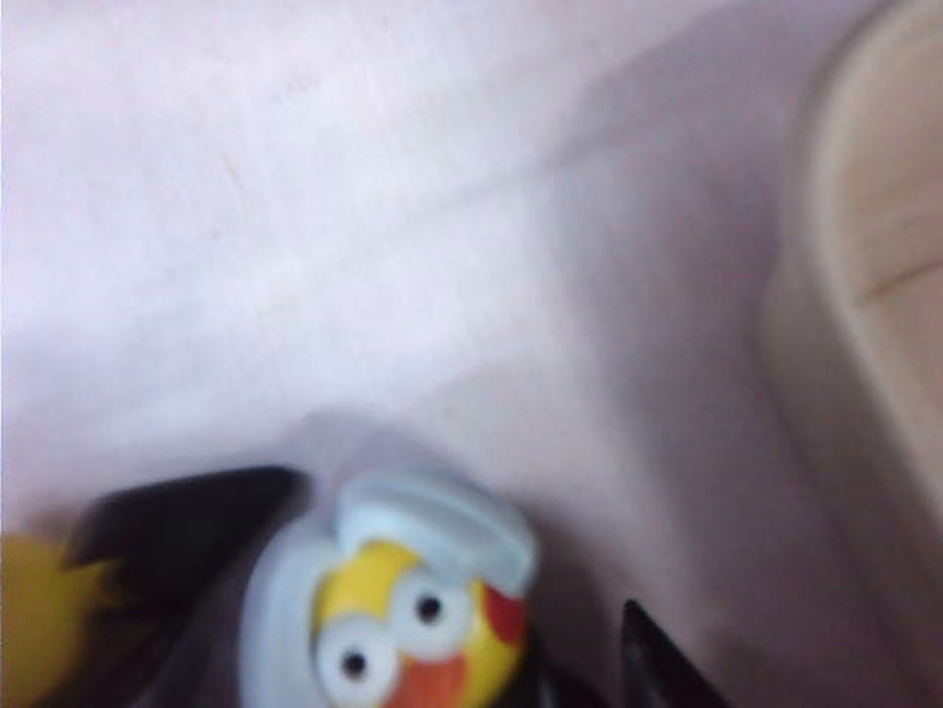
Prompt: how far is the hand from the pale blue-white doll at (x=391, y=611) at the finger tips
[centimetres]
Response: 0.6 cm

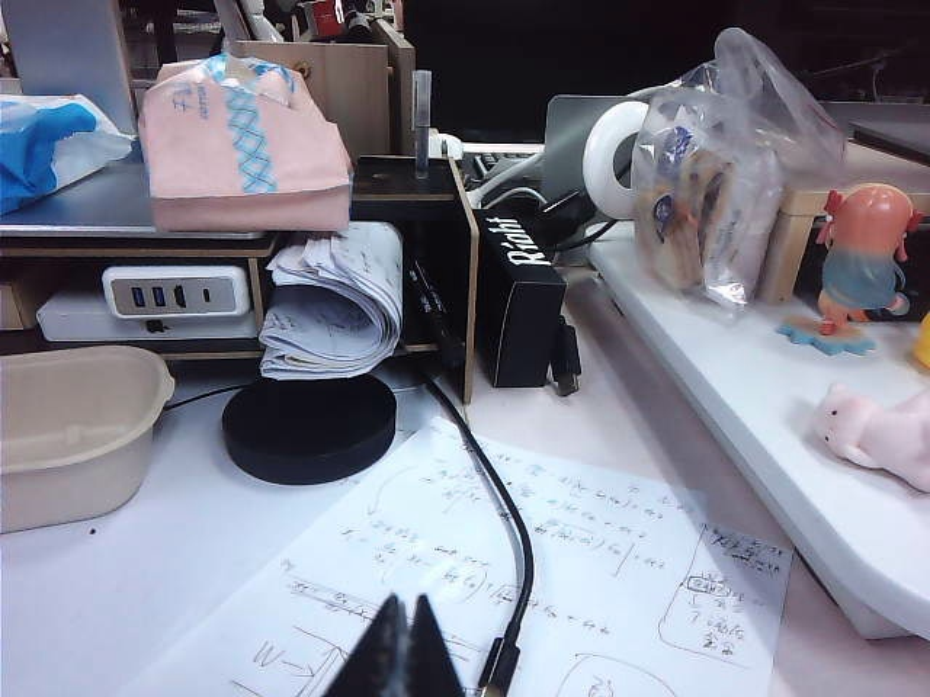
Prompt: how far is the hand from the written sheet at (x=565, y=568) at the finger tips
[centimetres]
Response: 23.8 cm

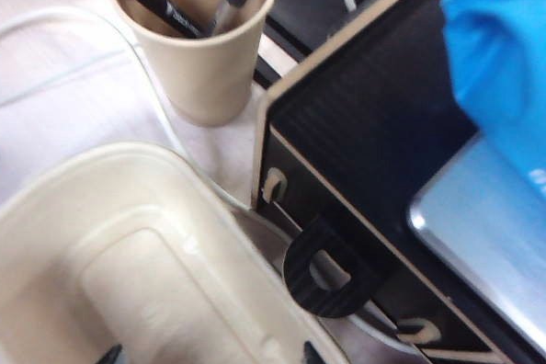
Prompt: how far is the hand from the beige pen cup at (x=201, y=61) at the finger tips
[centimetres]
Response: 13.6 cm

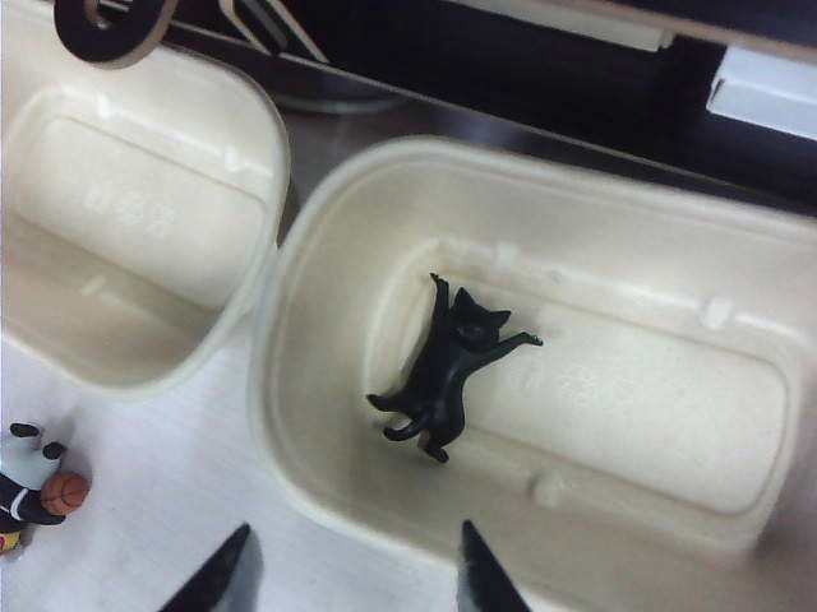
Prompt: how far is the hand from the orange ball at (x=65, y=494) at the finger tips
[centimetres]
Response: 18.8 cm

